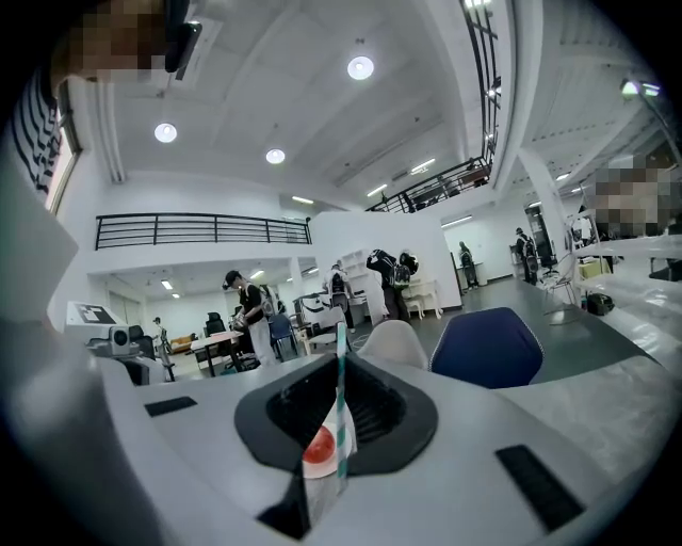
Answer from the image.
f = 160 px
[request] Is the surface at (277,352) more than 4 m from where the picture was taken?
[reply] No.
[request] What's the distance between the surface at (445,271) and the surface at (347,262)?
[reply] ~2.52 m
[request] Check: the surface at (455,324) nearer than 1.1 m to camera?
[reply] Yes.
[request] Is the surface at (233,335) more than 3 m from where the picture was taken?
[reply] No.
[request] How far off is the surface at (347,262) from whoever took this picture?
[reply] 4.52 m.
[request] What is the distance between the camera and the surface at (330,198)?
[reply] Close to 7.07 m.
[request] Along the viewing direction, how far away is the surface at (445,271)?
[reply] About 3.02 m from the camera.
